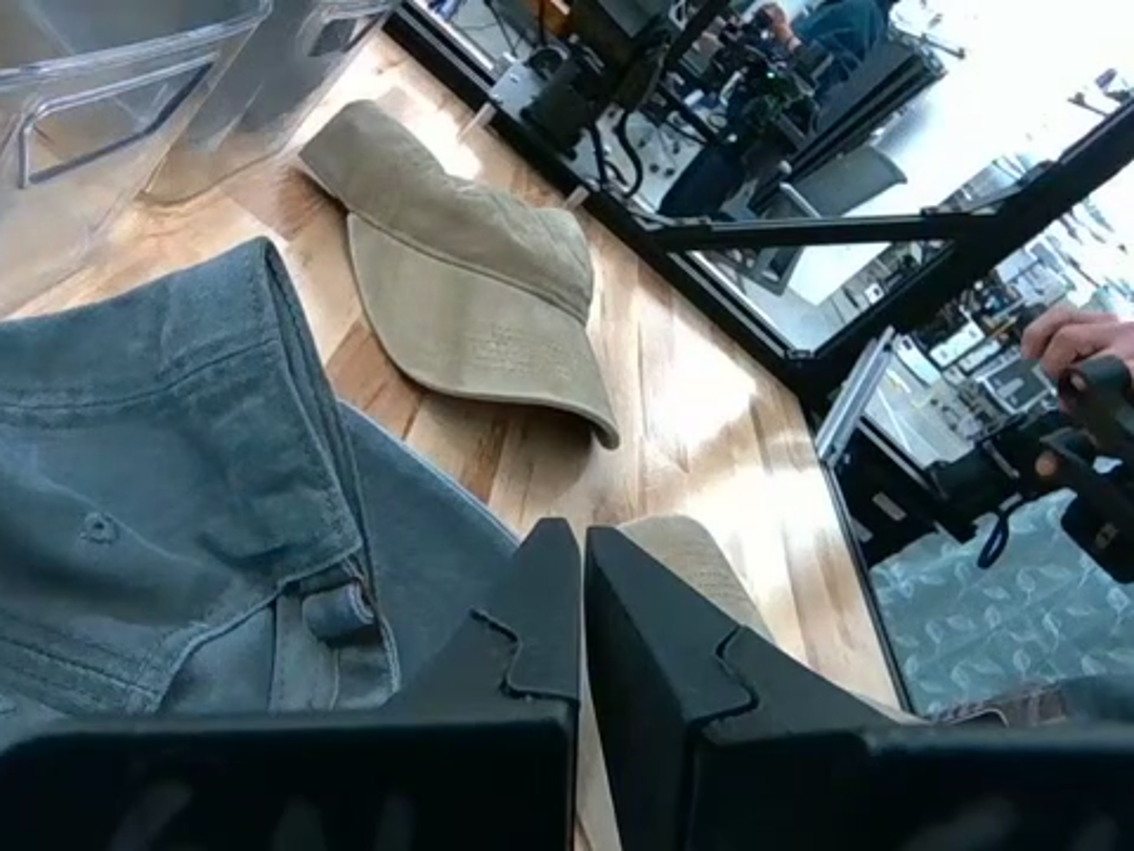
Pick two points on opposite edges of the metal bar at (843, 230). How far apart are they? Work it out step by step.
True size ≈ 30.2 cm
Endpoints: (655, 238), (990, 224)
Size in pixels = √((990 − 655)² + (238 − 224)²) = 335 px
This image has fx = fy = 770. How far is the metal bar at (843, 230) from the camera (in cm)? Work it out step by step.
Depth = focal length × true size ÷ size in pixels = 770 × 30.2 ÷ 335 = 69.4 cm
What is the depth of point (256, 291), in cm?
20.2
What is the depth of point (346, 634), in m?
0.196
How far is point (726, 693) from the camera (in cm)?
6.2
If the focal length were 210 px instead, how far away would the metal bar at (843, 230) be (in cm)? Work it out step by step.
Depth = focal length × true size ÷ size in pixels = 210 × 30.2 ÷ 335 = 18.9 cm
